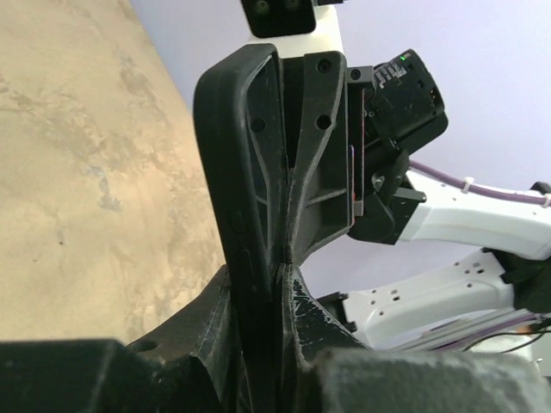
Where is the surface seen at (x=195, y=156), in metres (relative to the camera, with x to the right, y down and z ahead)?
(-0.141, -0.089, 0.658)

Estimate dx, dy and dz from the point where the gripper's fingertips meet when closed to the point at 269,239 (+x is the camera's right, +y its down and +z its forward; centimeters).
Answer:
(0.4, -1.7, -4.4)

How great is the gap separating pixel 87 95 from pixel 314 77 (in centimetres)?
36.4

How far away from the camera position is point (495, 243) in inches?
14.62

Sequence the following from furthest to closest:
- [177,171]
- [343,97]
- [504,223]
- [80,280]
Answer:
1. [177,171]
2. [504,223]
3. [80,280]
4. [343,97]

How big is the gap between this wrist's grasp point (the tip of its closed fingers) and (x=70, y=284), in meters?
0.24

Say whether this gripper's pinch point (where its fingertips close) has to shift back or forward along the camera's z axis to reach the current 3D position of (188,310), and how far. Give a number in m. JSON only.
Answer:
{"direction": "back", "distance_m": 0.053}

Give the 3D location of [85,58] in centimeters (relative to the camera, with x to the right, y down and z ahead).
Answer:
(-24.5, -19.1, 47.9)

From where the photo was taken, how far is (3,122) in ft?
1.06

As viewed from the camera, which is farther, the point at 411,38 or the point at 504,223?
the point at 411,38

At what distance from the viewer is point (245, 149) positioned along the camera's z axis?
8.8cm

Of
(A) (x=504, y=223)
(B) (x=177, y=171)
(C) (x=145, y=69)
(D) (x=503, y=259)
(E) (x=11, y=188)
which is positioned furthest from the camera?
(C) (x=145, y=69)

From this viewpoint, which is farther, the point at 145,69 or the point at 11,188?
the point at 145,69

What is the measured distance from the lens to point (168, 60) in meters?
0.73

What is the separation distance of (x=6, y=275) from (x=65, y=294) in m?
0.05

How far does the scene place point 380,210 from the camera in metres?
0.31

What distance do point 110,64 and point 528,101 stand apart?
685 mm

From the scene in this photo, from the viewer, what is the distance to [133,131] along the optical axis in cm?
50.8

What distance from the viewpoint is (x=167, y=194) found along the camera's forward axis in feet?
1.70

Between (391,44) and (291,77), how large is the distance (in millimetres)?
543

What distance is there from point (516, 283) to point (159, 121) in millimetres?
538

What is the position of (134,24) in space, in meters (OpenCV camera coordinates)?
(-0.253, -0.327, 0.668)

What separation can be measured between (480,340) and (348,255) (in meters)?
0.30

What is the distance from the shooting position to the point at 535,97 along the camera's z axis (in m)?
0.63

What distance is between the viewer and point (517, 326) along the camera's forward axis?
714 millimetres

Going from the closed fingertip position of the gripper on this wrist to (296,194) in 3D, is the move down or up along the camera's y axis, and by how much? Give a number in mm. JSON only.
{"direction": "up", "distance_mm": 31}

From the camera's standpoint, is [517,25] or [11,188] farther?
[517,25]
